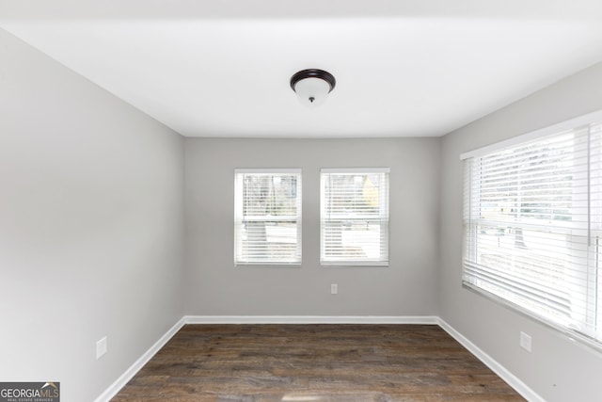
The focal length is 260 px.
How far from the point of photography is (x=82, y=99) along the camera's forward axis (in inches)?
69.9

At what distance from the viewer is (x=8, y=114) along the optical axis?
4.41 feet

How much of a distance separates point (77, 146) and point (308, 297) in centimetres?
279

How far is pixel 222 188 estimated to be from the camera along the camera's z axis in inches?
131

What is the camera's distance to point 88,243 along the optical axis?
184 cm

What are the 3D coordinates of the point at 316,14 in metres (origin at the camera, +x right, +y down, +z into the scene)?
(0.07, -0.84, 1.15)

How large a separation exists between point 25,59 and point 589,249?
11.6ft

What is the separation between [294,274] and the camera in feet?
11.0

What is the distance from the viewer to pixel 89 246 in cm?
185

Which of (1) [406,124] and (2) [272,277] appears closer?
(1) [406,124]

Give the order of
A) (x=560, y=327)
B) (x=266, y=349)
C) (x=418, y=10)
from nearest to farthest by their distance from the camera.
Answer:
1. (x=418, y=10)
2. (x=560, y=327)
3. (x=266, y=349)

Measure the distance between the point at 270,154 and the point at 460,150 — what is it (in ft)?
7.33

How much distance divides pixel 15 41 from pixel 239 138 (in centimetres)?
210

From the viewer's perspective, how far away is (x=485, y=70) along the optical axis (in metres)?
1.63

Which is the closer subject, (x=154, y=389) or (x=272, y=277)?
(x=154, y=389)

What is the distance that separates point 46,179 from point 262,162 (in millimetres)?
2103

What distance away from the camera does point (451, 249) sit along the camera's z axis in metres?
3.07

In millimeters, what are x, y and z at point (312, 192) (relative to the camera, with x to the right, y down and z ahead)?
(152, -109, 3320)

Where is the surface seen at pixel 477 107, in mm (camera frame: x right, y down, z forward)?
(1574, -831, 2295)

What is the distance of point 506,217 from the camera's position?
2311 mm

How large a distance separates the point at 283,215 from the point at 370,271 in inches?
52.7

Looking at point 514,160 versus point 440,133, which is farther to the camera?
point 440,133

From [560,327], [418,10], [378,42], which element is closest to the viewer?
[418,10]
